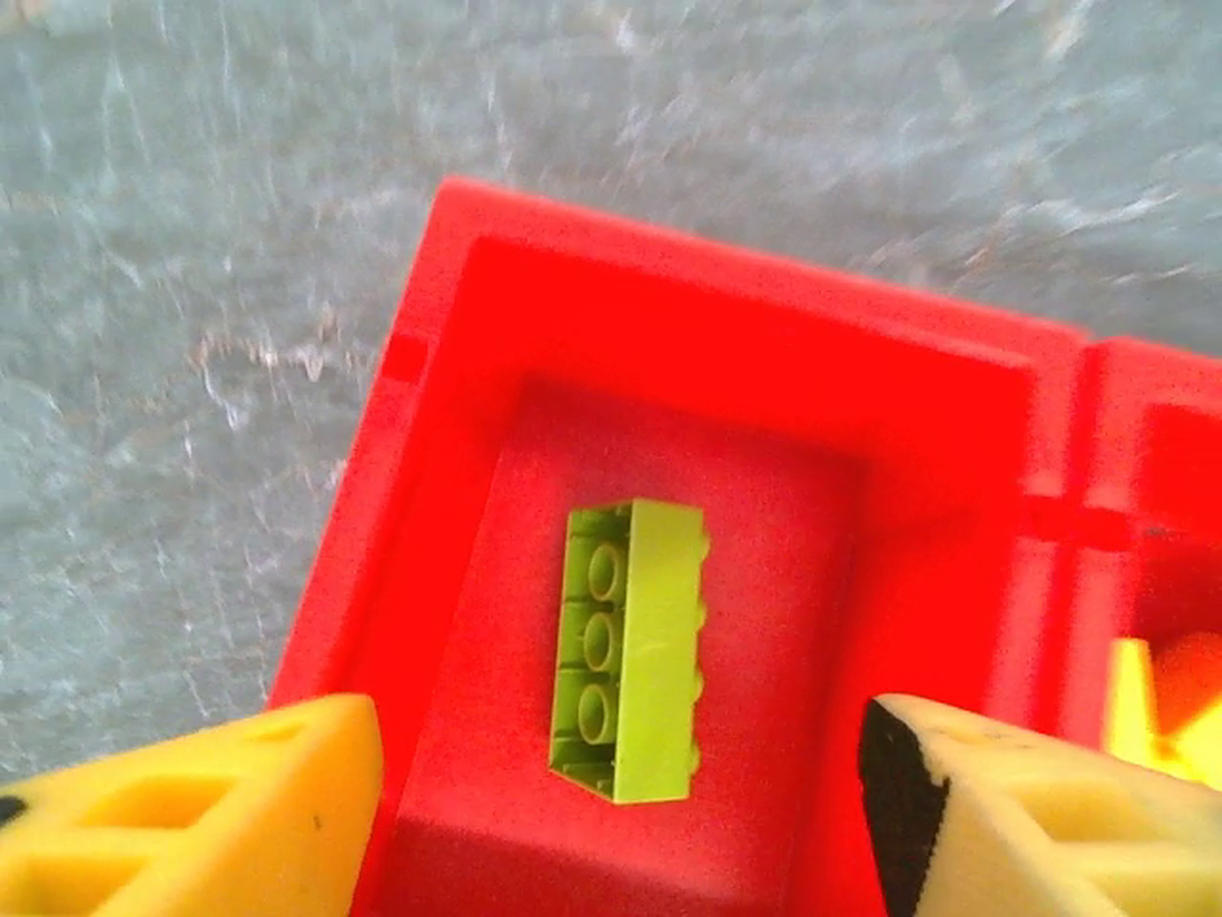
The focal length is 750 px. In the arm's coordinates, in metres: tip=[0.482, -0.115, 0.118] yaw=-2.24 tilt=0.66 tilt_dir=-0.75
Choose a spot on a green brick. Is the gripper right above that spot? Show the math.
Green brick: pixel (631, 682)
Spot straight below the gripper: (593, 683)
Offset right in the picture ~ 0.008 m
Offset up in the picture ~ 0.001 m
Picture right, in the arm's axes = (cos(yaw), sin(yaw)) = (cos(-2.24), sin(-2.24)) = (-0.620, -0.784)
Picture up, in the arm's axes = (-sin(yaw), cos(yaw)) = (0.784, -0.620)
Move = offset right * picture right + offset up * picture up = 0.008 * (-0.620, -0.784) + 0.001 * (0.784, -0.620) = (-0.004, -0.007) m
New position = tip + move = (0.482, -0.115) + (-0.004, -0.007) = (0.478, -0.122) m
Distance to move = sqrt((-0.004)**2 + (-0.007)**2) = 0.008 m
Lined up (within 0.02 m)? 0.008 < 0.02, so yes
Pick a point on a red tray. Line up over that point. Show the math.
Red tray: pixel (936, 511)
Spot straight below the gripper: (593, 683)
Offset right in the picture ~ 0.073 m
Offset up in the picture ~ 0.037 m
Picture right, in the arm's axes = (cos(yaw), sin(yaw)) = (cos(-2.24), sin(-2.24)) = (-0.620, -0.784)
Picture up, in the arm's axes = (-sin(yaw), cos(yaw)) = (0.784, -0.620)
Move = offset right * picture right + offset up * picture up = 0.073 * (-0.620, -0.784) + 0.037 * (0.784, -0.620) = (-0.016, -0.080) m
New position = tip + move = (0.482, -0.115) + (-0.016, -0.080) = (0.466, -0.195) m
Distance to move = sqrt((-0.016)**2 + (-0.080)**2) = 0.082 m
Lined up before the move (within 0.02 m)? 0.082 >= 0.02, so no
